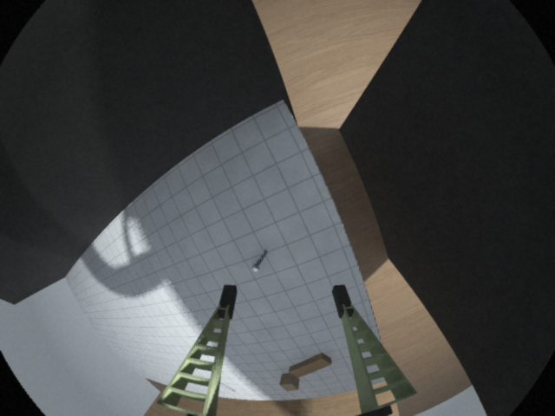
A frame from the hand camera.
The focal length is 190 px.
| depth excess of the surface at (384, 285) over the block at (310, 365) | 74.6 cm |
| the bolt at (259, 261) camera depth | 34.1 cm |
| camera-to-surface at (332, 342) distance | 36.6 cm |
